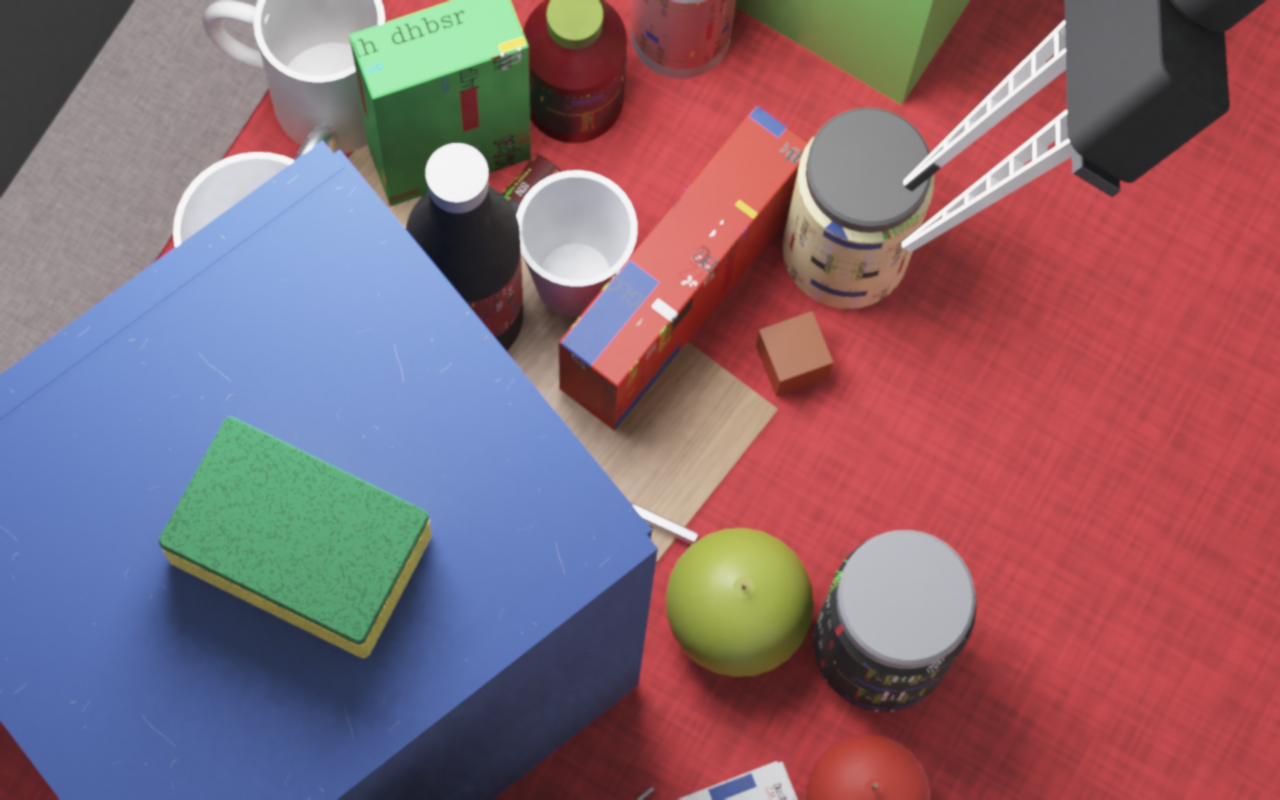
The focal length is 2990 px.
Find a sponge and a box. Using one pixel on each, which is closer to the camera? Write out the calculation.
Sponge: at (296, 536), depth ~ 127.3 cm
Box: at (681, 269), depth ~ 160.0 cm
Compare the depths: 127.3 < 160.0
Closer: sponge
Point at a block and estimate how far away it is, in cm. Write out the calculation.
Location: (794, 354)
Edge pixels: (783, 322), (805, 386)
Size in the image = sqrt((805 - 783)**2 + (386 - 322)**2) = 68 px
Physical size ~ 3.8 cm
Distance = focal length * physical size / size in the image = 2990 * 3.8 / 68 = 167.1 cm
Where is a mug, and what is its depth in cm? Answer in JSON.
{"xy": [305, 51], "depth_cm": 172.2}
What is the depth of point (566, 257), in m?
1.69
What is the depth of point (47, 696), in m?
1.29
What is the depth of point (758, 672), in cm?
159.8
